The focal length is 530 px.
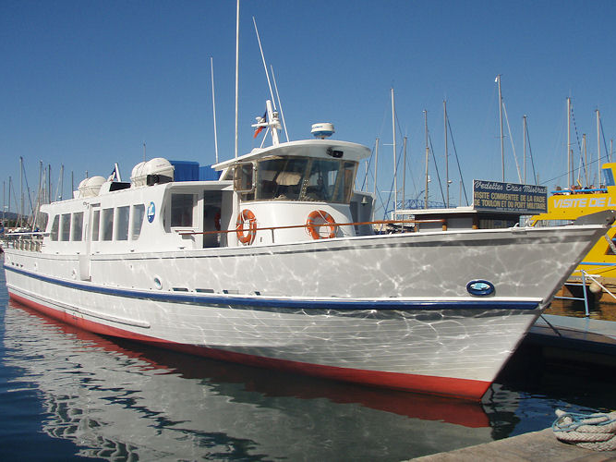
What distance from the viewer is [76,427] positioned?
6818mm

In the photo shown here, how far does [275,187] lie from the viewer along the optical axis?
9.19 meters

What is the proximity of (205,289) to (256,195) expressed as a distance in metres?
1.86

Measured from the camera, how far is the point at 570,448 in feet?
15.6

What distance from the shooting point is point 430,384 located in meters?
7.39

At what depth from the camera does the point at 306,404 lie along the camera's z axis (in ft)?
24.4

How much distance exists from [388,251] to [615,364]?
4.77m

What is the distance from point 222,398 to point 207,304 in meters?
1.67

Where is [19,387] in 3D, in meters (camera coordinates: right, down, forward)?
(-4.61, 2.50, 8.42)

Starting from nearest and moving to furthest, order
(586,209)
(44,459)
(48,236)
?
1. (44,459)
2. (48,236)
3. (586,209)

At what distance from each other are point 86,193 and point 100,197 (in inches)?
81.7

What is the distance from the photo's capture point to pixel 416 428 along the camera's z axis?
21.4 feet

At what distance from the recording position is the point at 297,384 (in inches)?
324

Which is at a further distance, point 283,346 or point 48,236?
point 48,236

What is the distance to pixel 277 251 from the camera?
7.83 meters

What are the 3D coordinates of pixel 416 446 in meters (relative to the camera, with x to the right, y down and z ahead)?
(1.24, 2.46, 6.01)

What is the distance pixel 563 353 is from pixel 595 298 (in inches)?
280

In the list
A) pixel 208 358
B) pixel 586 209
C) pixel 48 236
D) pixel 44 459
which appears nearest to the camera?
pixel 44 459

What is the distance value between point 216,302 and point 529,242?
15.9 ft

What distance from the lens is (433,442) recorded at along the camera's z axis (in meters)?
6.13

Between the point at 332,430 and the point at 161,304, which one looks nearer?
the point at 332,430

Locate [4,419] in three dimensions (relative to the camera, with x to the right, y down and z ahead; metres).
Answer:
(-4.06, 2.52, 7.03)

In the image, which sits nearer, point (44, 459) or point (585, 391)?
point (44, 459)
